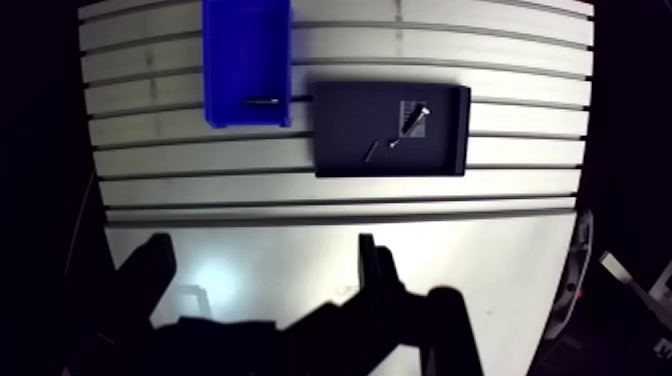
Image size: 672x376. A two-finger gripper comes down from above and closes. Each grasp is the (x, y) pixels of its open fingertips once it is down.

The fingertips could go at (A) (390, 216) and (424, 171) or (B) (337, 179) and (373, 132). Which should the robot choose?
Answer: B

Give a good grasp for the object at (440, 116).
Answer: [[383, 129], [409, 181]]

